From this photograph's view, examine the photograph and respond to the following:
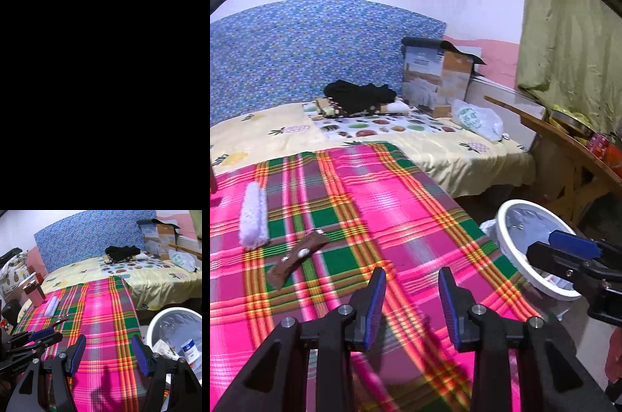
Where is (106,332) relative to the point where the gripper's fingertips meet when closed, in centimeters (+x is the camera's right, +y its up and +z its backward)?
(0.5, -1.6, -11.3)

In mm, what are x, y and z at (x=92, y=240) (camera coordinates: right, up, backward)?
(-141, 1000, -1089)

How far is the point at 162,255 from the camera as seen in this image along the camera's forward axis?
0.828 m

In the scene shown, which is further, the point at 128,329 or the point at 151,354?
the point at 128,329

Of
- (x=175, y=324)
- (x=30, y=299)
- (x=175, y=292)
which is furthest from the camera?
(x=175, y=292)

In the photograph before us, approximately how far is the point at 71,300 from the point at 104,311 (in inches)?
6.93

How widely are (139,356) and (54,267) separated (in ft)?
5.449

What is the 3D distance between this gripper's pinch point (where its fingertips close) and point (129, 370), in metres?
0.094

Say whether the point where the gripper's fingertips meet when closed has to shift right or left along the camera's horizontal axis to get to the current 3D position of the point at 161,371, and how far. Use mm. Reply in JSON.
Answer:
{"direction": "right", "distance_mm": 34}

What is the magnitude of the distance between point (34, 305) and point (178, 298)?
0.961 metres

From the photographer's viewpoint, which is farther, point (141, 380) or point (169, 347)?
point (169, 347)

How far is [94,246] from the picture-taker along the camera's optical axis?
1.151 meters

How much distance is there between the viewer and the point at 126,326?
0.785 feet

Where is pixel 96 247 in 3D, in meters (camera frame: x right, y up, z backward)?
(-0.084, 0.913, -1.166)

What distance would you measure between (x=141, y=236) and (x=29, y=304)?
164.4 cm

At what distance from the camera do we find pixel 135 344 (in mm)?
100

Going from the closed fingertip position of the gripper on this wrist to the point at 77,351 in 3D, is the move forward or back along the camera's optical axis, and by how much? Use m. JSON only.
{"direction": "back", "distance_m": 0.042}

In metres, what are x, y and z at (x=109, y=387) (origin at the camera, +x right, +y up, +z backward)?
(0.013, -0.145, -0.139)

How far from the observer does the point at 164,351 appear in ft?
0.609

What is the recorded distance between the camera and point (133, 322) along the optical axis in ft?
0.799

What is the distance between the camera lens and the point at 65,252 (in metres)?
1.180

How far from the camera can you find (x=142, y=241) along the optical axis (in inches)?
41.33

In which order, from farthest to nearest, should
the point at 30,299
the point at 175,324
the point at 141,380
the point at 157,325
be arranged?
1. the point at 30,299
2. the point at 175,324
3. the point at 157,325
4. the point at 141,380

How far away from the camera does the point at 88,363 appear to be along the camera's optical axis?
188mm

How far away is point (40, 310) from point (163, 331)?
1.744 ft

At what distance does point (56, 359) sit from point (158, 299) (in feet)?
2.140

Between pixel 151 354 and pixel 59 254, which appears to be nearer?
pixel 151 354
